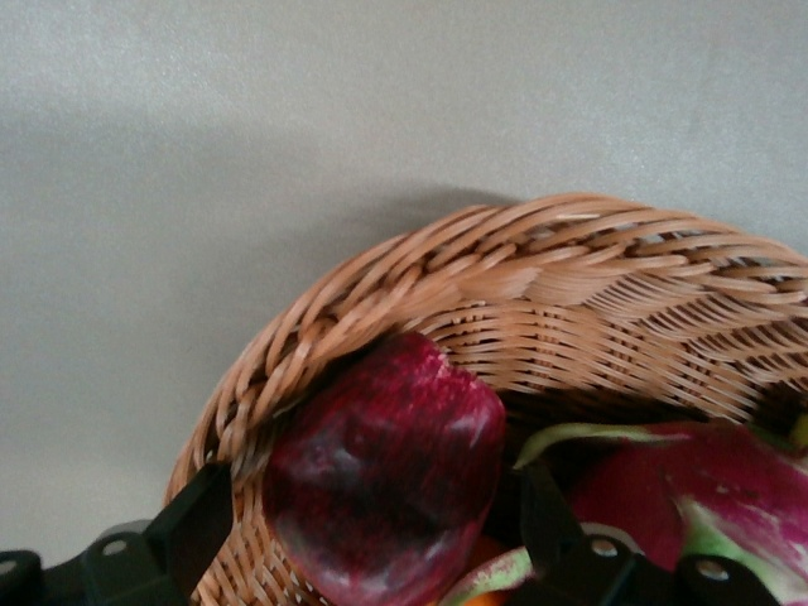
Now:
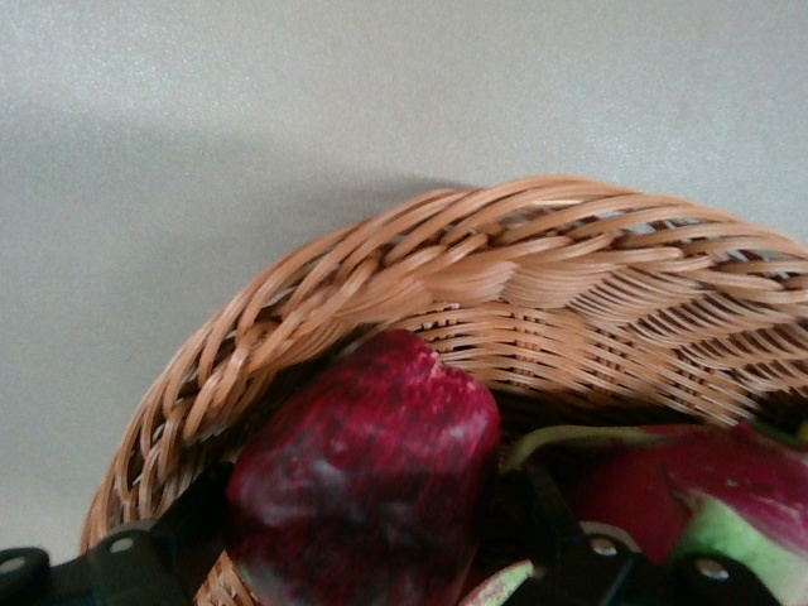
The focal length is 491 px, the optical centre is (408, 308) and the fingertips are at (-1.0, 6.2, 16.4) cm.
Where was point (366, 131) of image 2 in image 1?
[404, 146]
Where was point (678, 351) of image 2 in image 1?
[686, 344]
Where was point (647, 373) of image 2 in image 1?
[657, 364]
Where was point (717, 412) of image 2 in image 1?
[723, 401]
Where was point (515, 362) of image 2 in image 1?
[536, 354]
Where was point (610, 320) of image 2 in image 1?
[623, 316]
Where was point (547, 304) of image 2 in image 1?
[565, 302]
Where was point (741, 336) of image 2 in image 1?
[743, 331]
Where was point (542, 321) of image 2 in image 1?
[560, 316]
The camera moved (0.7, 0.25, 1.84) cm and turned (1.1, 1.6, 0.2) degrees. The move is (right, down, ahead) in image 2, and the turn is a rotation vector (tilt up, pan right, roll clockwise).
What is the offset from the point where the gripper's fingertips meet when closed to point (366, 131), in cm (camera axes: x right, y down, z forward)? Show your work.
Match in image 1: (404, 146)
Lens distortion: small
Corrected for the turn = (404, 146) rotated by (-1.1, -1.6, -0.2) degrees = (390, 156)
Disparity in y = 156 − 131 = 25 px
Pixels from centre = 156 − 308 = -152 px
Depth = (focal length × move down − pixels from centre × move ahead) / disparity = (491 × 0.25 − (-152) × 1.84) / 25 = (122.75 − (-279.68)) / 25 = 402.43 / 25 = 16.1 cm
Right of the camera = (x − centre x) × depth / focal length = (366 − 408) × 16.1 / 491 = -1.4 cm
Down from the camera = (y − centre y) × depth / focal length = (131 − 308) × 16.1 / 491 = -5.8 cm
Offset = (right, down, depth) − fingertips = (-1.4, -5.8, 16.1) − (-1.0, 6.2, 16.4) = (-0.4, -12.0, -0.3) cm
Would the fingertips close on that exact spot? no
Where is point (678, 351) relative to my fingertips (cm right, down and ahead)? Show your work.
Match in image 1: (686, 344)
Lens distortion: small
Corrected for the turn = (686, 344) rotated by (-1.1, -1.6, -0.2) degrees = (669, 352)
Disparity in x = 669 − 678 = -9 px, too small to triangulate
Estimated depth ≈ 16.7 cm
Right of the camera = (x − centre x) × depth / focal length = (678 − 408) × 16.7 / 491 = 9.2 cm
Down from the camera = (y − centre y) × depth / focal length = (351 − 308) × 16.7 / 491 = 1.5 cm
Offset = (right, down, depth) − fingertips = (9.2, 1.5, 16.7) − (-1.0, 6.2, 16.4) = (10.2, -4.7, 0.3) cm
Would the fingertips close on that exact spot? no
